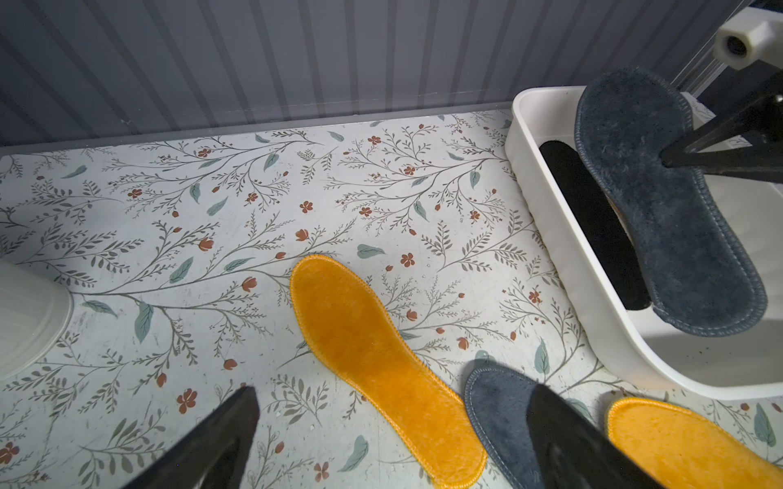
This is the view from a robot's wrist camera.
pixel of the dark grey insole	661,212
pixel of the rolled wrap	not in view
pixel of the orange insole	382,355
